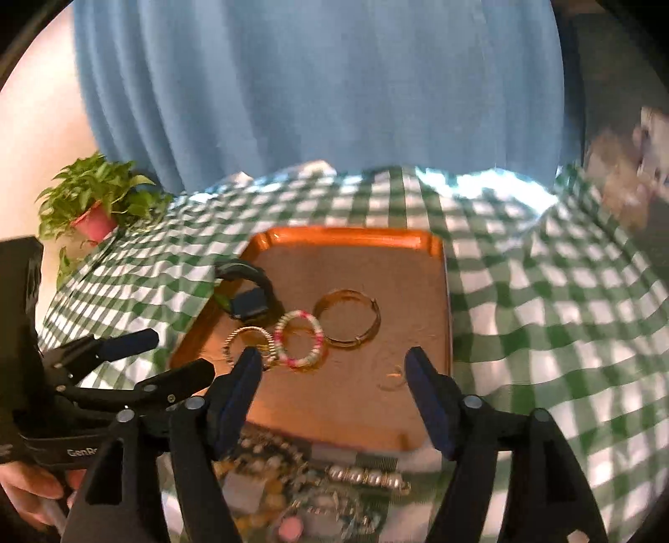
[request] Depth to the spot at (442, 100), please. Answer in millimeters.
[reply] 307 millimeters.
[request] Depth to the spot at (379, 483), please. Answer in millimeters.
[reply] 127 millimeters.
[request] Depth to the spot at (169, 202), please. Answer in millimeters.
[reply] 581 millimeters.
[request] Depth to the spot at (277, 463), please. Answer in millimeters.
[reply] 145 millimeters.
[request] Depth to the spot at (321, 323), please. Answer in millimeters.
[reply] 239 millimeters.
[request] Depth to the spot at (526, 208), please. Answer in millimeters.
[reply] 331 millimeters.
